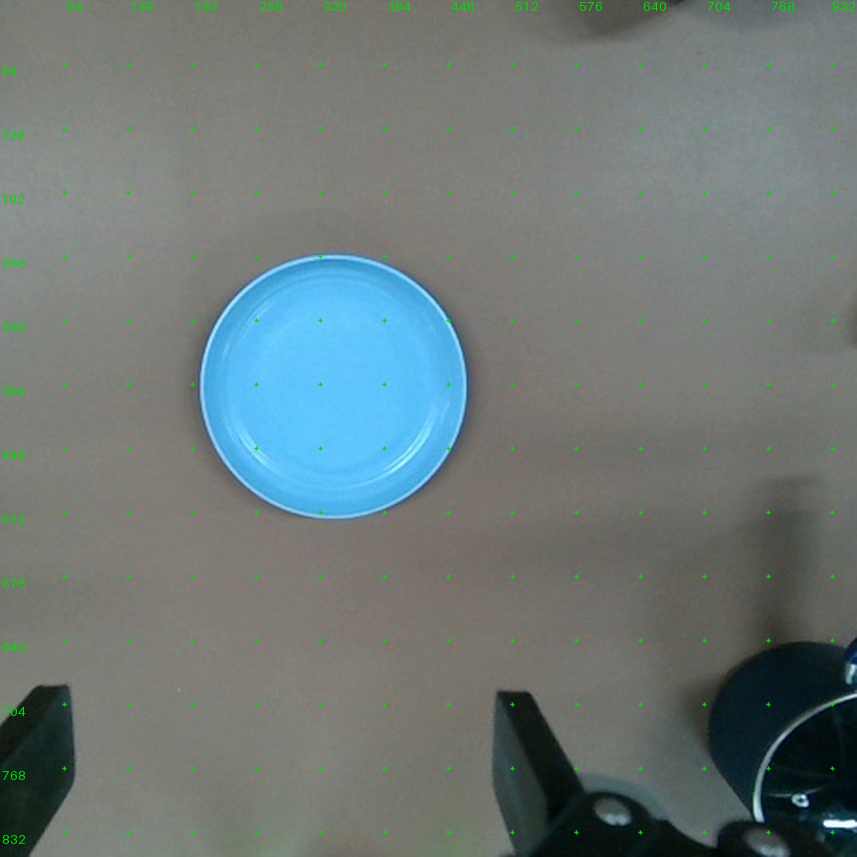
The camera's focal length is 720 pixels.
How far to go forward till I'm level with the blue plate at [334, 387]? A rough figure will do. Around 16 in
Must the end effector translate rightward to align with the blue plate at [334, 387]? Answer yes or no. Yes
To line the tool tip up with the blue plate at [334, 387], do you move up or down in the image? Up
